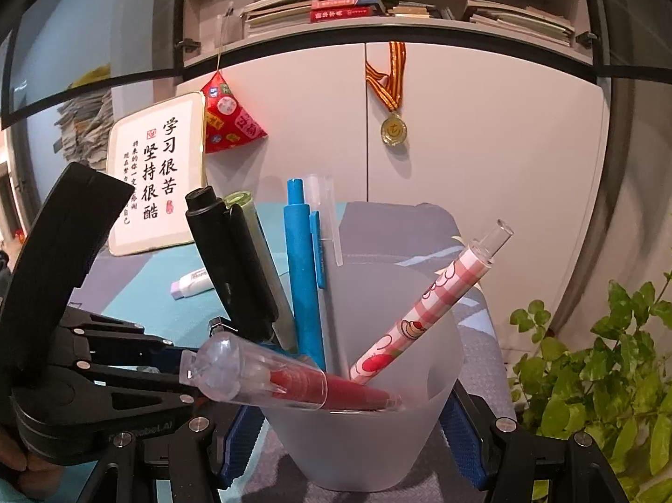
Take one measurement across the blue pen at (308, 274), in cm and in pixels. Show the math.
True size ≈ 1.2 cm
Edge pixels: (289, 277), (322, 273)
Size in the image = sqrt((322 - 289)^2 + (277 - 273)^2) = 33 px
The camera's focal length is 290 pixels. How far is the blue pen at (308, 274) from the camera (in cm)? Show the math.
Depth = focal length * true size / size in the image = 290 * 1.2 / 33 = 10.5 cm
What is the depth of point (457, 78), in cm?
41.3
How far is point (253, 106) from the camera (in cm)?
52.5
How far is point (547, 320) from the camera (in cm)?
42.4
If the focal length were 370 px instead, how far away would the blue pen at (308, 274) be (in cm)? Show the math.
Depth = focal length * true size / size in the image = 370 * 1.2 / 33 = 13.5 cm
